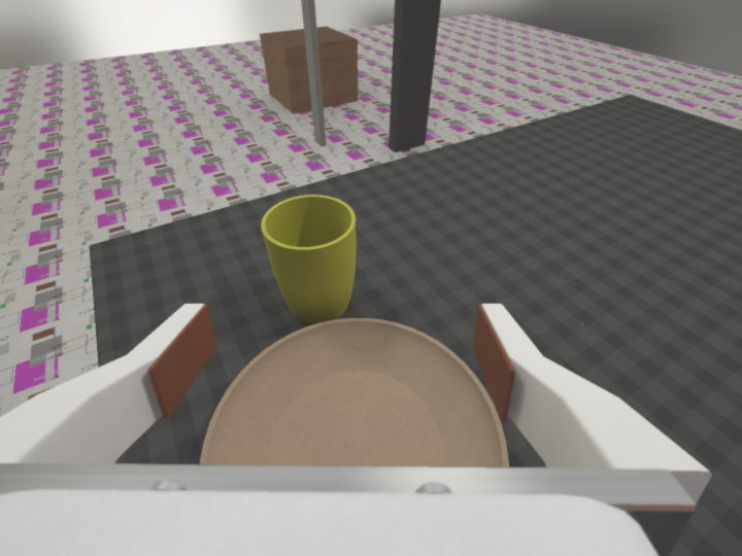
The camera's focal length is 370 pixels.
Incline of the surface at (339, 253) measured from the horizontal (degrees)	90
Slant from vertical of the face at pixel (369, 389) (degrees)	90
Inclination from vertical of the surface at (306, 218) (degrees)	1
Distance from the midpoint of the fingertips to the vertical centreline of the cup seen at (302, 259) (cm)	13.4
